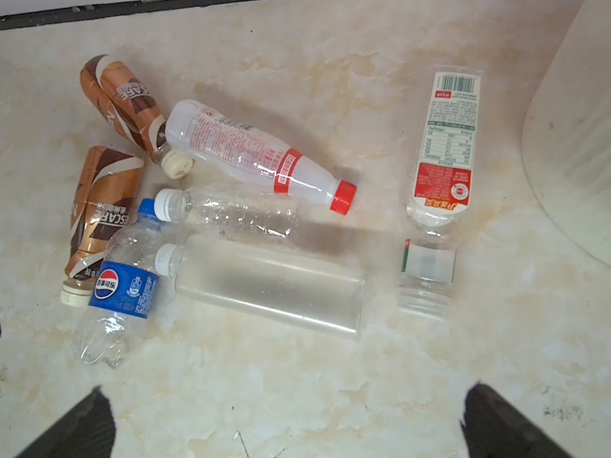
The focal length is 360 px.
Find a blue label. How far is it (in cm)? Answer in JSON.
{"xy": [124, 291], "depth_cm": 34.3}
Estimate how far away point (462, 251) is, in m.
0.33
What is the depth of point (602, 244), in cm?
28.3
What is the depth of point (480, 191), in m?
0.34
